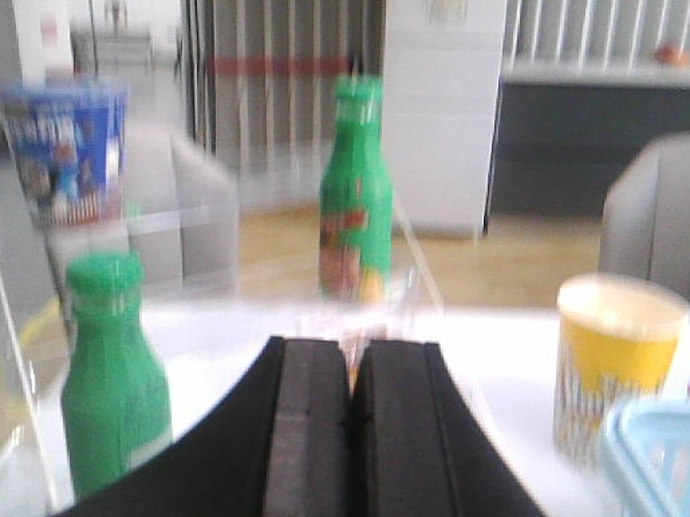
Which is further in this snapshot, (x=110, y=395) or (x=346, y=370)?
(x=110, y=395)

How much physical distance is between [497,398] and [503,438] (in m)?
0.080

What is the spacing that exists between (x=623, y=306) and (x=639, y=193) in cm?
109.6

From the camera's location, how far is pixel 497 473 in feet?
0.262

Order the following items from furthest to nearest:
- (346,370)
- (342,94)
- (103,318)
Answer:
1. (342,94)
2. (103,318)
3. (346,370)

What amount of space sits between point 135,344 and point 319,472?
353mm

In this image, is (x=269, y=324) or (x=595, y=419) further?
(x=595, y=419)

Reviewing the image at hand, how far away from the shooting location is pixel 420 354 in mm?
108

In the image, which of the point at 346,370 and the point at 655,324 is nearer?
the point at 346,370

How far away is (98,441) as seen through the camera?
1.344 feet

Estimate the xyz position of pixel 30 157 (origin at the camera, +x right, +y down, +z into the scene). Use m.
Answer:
(-0.226, -0.073, 0.477)

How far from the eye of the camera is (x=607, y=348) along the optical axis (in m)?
0.619

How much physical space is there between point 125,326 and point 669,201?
161.9 centimetres

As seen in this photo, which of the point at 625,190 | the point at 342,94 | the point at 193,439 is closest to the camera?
the point at 193,439

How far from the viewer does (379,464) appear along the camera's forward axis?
3.10 inches

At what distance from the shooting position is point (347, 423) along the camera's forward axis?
0.091 metres

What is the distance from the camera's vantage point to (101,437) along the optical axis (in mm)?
408

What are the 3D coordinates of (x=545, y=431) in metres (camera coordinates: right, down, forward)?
(0.227, 0.195, 0.748)

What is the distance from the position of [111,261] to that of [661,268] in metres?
1.649

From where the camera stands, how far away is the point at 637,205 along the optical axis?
1664 mm

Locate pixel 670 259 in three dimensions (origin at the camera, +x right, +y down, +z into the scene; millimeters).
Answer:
(851, 1, 1717)

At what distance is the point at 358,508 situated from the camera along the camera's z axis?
0.074 m

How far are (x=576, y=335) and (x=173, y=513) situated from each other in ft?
2.038
